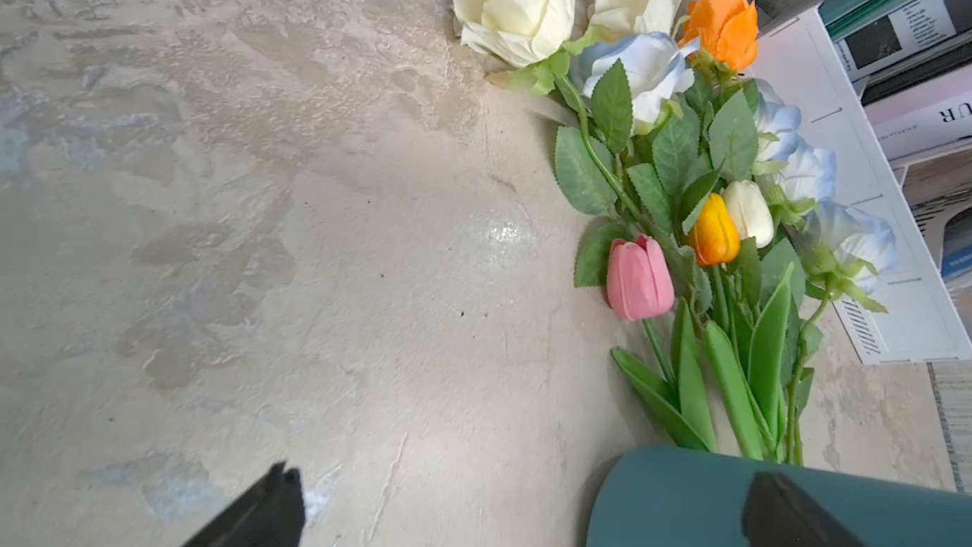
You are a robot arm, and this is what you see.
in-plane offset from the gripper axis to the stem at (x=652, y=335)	7.0 cm to the right; 8.6 cm down
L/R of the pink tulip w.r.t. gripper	right
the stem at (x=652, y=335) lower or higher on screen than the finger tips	higher
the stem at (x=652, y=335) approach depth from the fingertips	15.3 cm
